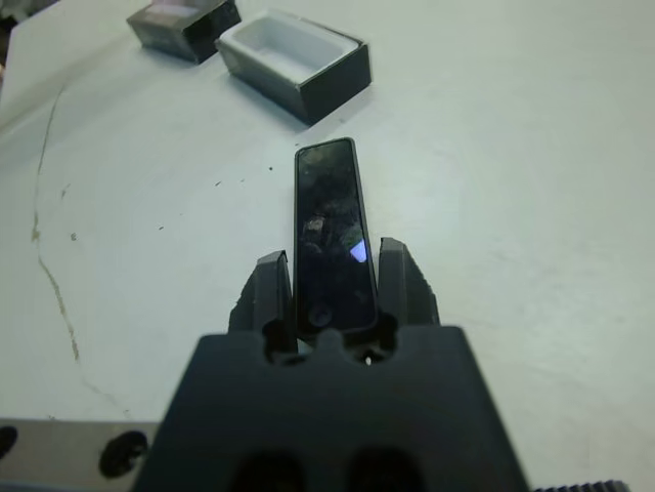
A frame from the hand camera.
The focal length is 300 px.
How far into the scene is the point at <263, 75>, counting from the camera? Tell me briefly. About 17.8 centimeters.
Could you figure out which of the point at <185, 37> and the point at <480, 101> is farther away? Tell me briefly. The point at <185, 37>, I'd say.
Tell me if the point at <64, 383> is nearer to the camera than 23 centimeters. Yes.
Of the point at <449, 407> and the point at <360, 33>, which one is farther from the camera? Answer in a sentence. The point at <360, 33>, it's more distant.
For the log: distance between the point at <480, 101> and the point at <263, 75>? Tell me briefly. Around 12.1 centimeters, point to point.
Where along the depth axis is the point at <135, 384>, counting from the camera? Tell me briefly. Somewhere near 11.3 centimeters.
